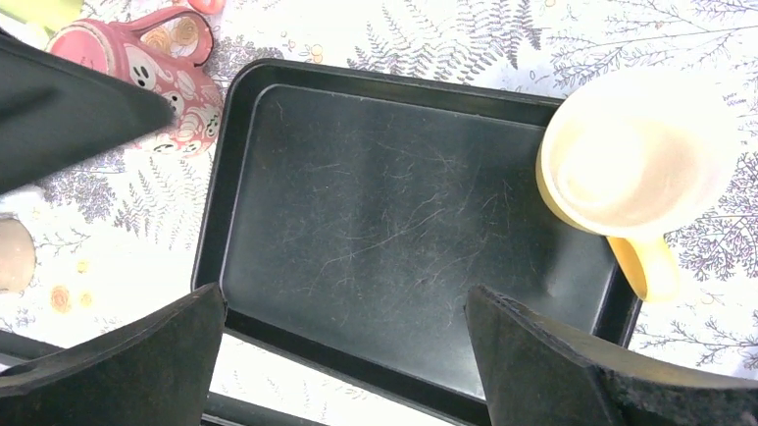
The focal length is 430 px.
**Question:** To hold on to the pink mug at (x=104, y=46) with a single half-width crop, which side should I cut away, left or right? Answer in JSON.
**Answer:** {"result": "right"}

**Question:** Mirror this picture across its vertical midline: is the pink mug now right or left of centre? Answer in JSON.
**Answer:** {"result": "right"}

